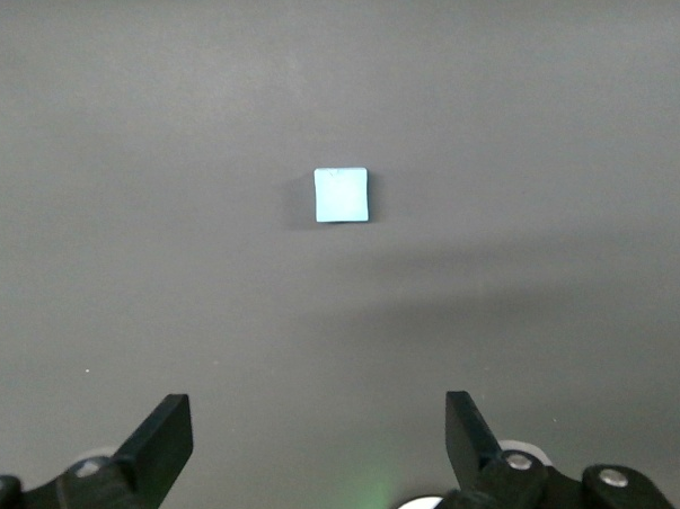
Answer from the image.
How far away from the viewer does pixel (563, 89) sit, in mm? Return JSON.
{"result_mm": 529}

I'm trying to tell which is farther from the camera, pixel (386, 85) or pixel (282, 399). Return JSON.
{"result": "pixel (282, 399)"}

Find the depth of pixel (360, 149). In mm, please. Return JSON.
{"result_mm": 549}

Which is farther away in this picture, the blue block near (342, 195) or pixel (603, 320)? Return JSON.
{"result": "pixel (603, 320)"}

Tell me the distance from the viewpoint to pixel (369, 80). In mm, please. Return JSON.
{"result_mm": 529}

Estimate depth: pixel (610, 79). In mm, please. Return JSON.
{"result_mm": 525}

